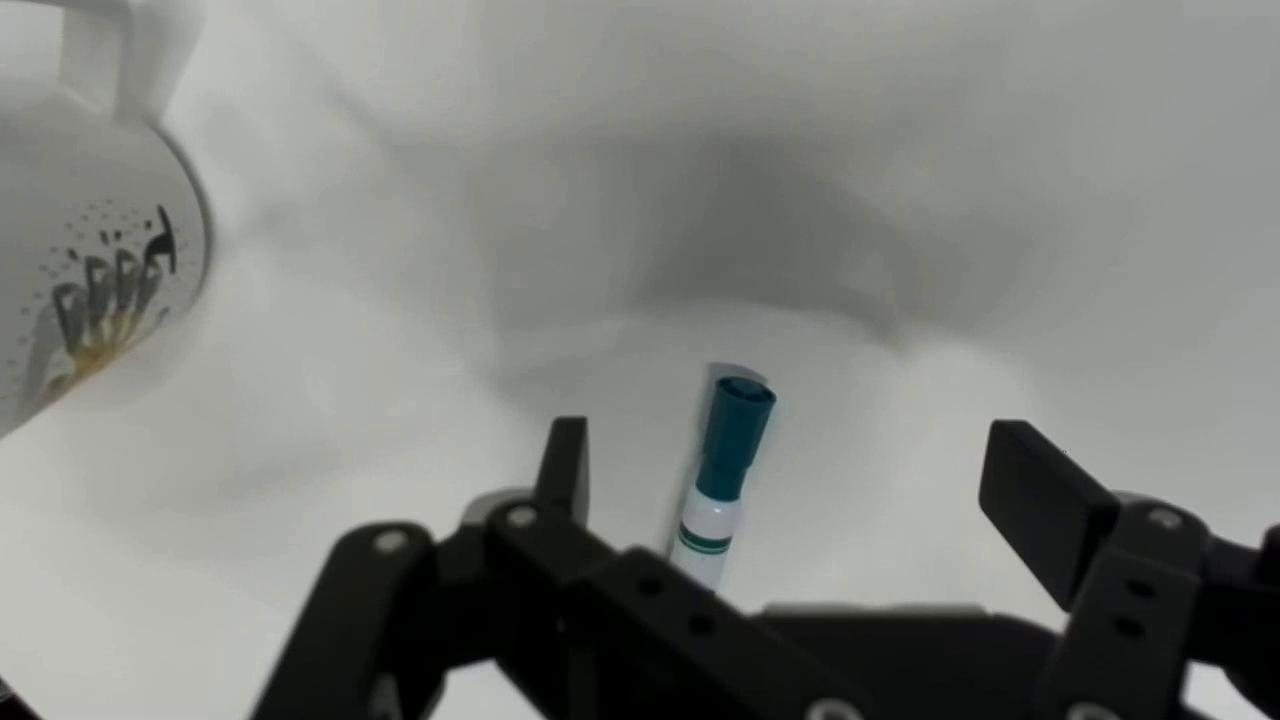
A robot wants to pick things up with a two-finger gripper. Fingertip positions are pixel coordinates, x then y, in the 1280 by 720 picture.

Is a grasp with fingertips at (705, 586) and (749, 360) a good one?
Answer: Yes

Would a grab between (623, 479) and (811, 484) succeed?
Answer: Yes

